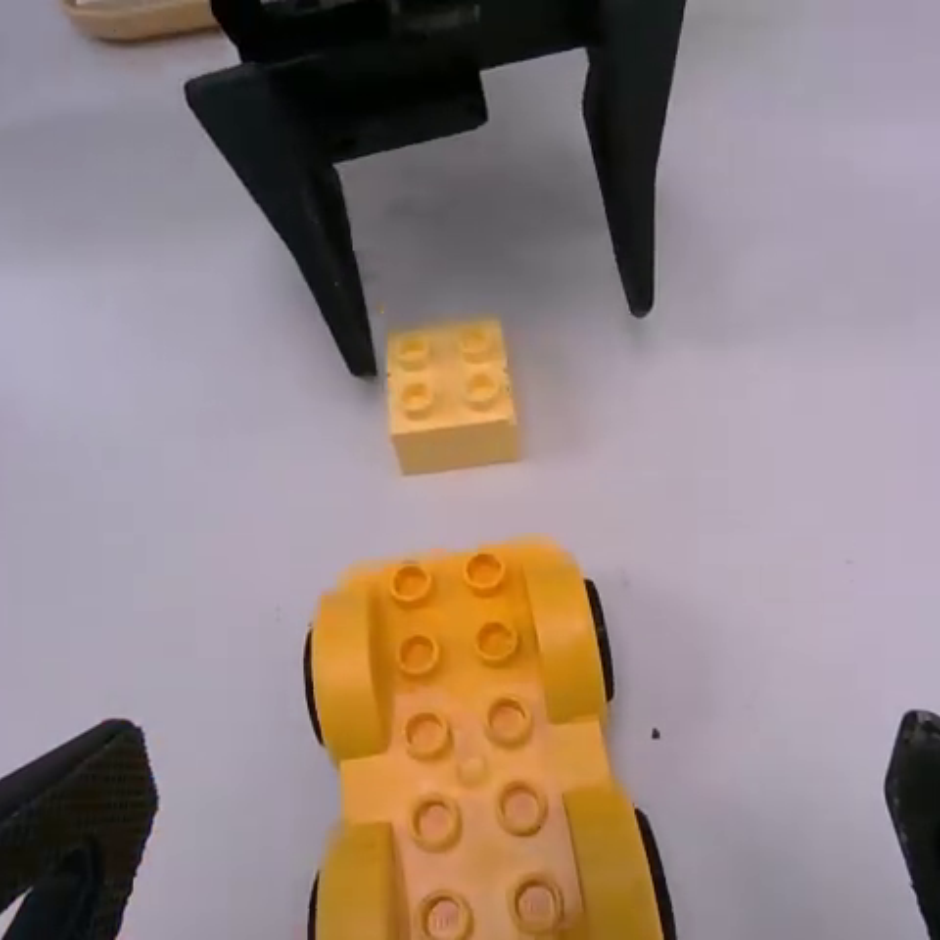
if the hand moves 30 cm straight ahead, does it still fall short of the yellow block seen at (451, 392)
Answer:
no
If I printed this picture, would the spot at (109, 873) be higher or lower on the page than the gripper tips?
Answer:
lower
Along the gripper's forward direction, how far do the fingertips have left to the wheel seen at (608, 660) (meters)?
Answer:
about 0.059 m
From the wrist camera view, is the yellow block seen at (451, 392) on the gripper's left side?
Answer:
yes
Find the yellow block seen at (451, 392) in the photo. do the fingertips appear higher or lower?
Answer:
lower
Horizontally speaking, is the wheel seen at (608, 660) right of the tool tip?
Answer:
yes
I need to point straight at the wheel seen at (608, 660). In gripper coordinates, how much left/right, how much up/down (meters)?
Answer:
0.019 m to the right; 0.032 m down
